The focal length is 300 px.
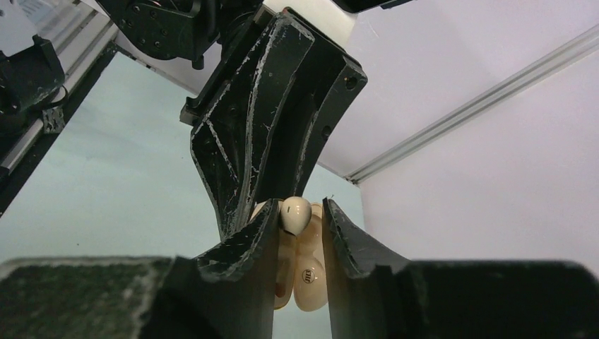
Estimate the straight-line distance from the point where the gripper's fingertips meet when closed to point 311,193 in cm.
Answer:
61.9

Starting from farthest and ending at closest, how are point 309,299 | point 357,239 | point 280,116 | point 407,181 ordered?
point 407,181
point 280,116
point 309,299
point 357,239

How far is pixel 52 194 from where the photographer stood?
0.40 metres

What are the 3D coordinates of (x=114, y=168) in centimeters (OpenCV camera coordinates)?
(-29.5, -0.4, 47.5)

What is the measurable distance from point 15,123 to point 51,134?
5.0 cm

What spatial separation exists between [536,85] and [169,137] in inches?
30.52

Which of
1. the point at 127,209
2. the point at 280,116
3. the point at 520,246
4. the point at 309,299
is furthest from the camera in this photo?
the point at 520,246

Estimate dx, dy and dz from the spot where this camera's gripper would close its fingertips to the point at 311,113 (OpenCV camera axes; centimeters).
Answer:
(0.6, -5.1, 2.9)

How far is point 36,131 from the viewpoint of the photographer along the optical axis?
1.399ft

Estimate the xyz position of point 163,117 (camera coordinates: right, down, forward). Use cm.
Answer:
(-26.6, -10.2, 58.1)

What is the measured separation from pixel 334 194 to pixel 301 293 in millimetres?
690

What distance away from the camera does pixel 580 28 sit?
0.60 metres

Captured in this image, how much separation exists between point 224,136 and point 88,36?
55.2 centimetres

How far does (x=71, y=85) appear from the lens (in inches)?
19.29

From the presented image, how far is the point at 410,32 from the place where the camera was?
2.002 ft

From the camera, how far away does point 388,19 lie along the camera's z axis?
58.9 centimetres

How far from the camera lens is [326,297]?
0.14 meters

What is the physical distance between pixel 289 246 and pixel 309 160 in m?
0.06

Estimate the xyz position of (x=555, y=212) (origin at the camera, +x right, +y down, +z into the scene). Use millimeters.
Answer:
(454, 74, 538)

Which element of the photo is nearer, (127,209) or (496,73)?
(127,209)

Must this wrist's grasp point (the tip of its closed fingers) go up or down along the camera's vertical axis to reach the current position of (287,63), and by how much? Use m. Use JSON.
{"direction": "up", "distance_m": 0.073}

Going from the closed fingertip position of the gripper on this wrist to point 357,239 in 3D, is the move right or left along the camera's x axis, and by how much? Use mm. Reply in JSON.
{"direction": "right", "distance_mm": 18}

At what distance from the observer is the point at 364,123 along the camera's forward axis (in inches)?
31.75

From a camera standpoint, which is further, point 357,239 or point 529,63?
point 529,63

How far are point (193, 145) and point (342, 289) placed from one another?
0.481 feet

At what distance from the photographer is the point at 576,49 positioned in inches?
24.01

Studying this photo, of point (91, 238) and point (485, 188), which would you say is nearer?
point (91, 238)
